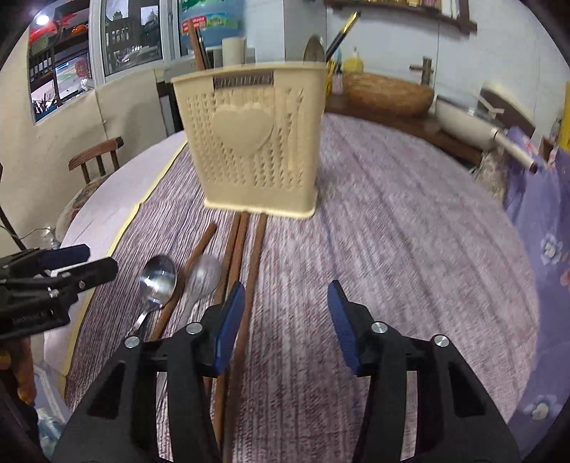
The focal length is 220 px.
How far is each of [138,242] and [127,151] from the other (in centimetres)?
84.7

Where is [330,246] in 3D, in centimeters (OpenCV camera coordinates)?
(4.3, 1.5, 20.5)

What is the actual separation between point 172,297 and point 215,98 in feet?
0.57

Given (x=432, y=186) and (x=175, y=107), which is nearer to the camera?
(x=432, y=186)

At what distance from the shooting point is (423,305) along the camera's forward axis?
0.500ft

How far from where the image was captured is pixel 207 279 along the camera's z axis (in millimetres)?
163

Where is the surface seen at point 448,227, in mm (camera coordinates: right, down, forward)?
(205, -3, 220)

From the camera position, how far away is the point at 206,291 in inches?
6.30

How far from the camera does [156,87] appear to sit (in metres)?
0.72

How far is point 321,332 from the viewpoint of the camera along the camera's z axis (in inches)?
5.68

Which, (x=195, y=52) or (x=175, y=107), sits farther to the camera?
(x=175, y=107)

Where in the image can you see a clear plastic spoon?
(205,276)

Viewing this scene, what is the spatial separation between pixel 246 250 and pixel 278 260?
0.03 metres

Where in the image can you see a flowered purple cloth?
(534, 214)

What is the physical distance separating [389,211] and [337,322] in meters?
0.19

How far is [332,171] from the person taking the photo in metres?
0.31

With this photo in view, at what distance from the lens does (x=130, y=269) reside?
0.18 metres

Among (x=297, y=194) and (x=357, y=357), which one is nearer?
(x=357, y=357)

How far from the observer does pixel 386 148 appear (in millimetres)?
387

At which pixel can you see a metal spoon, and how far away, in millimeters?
[157, 281], 156 millimeters
